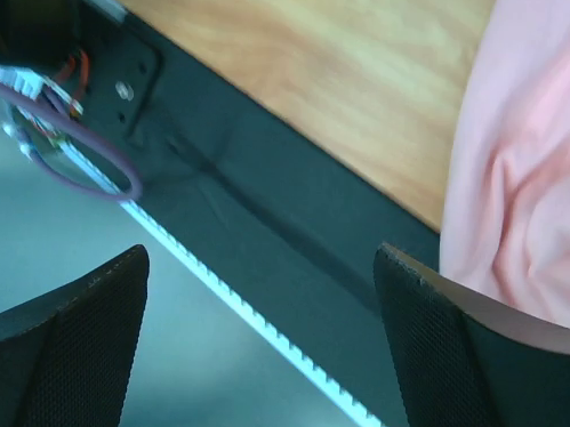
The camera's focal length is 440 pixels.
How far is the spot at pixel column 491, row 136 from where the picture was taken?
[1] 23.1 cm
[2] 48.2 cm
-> 1
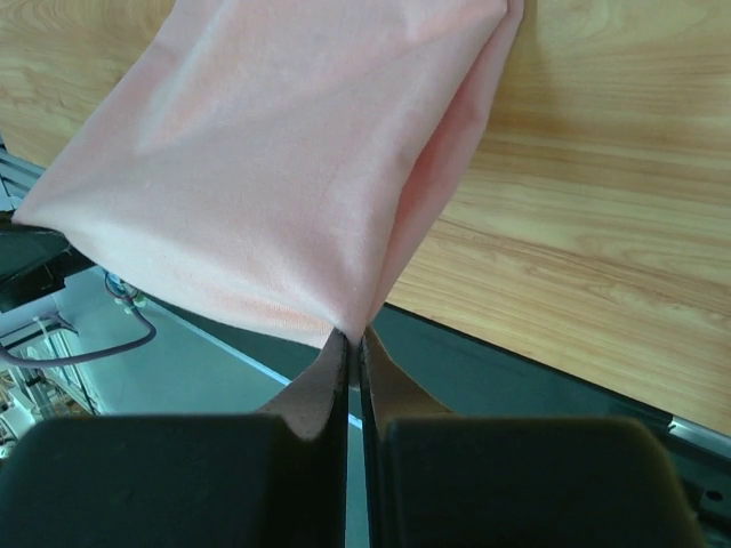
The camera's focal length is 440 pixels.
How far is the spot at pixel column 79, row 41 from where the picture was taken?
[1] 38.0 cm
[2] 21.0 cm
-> 1
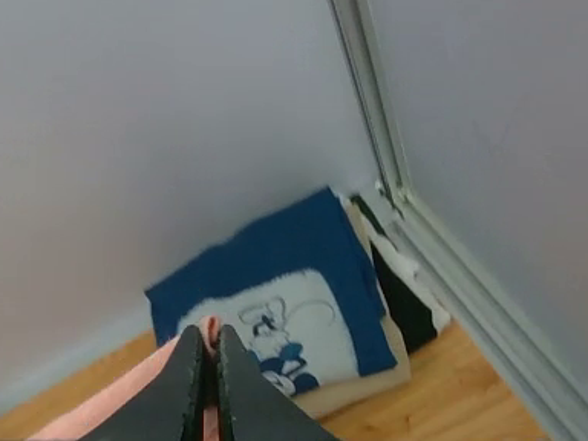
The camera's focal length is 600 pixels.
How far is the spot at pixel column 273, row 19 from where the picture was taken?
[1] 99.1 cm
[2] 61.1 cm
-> 2
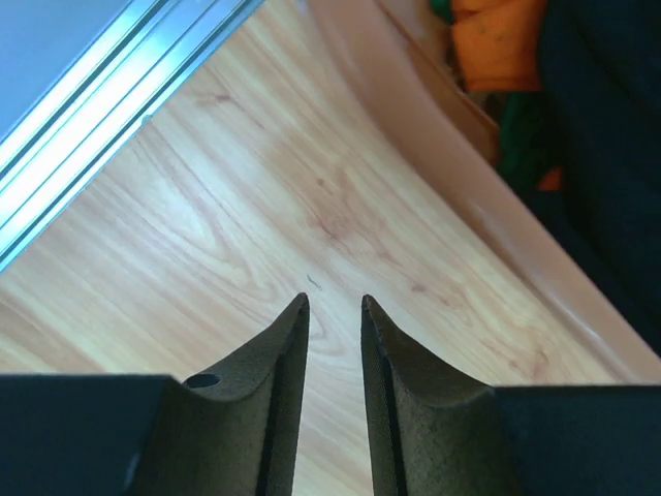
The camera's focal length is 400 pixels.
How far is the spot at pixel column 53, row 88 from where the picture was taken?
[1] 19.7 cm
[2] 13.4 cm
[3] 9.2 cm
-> 1
